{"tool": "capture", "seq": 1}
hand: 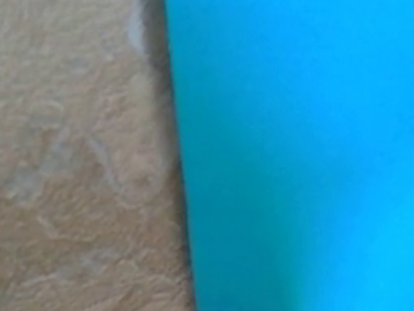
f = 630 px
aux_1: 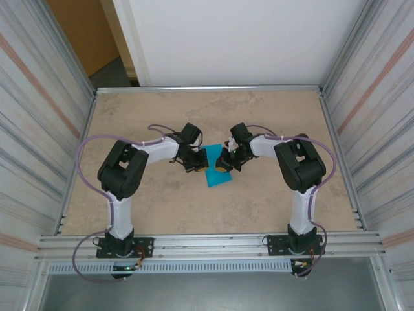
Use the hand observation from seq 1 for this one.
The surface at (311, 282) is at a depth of 82 millimetres.
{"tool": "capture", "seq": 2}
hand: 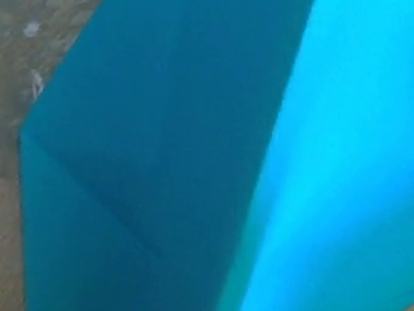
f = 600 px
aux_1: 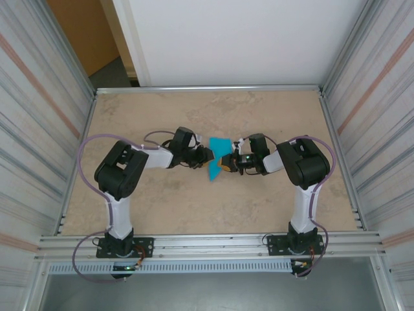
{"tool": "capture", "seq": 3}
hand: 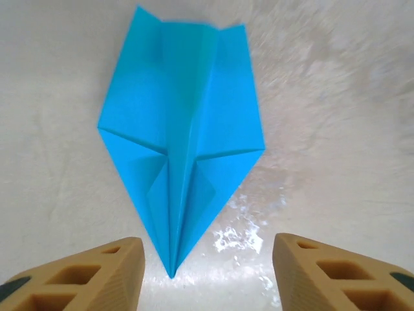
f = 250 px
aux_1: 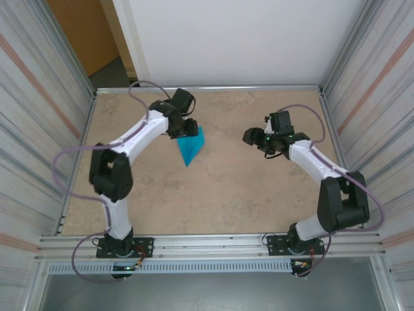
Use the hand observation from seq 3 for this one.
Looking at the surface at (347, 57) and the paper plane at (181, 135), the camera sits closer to the paper plane at (181, 135).
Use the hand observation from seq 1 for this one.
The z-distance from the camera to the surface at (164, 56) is 62 millimetres.
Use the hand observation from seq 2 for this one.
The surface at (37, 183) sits 84 millimetres from the camera.
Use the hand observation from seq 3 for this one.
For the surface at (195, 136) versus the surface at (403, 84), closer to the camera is the surface at (195, 136).
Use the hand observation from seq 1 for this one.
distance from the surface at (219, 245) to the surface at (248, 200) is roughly 6 millimetres
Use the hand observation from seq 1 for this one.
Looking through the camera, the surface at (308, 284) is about 82 millimetres away.
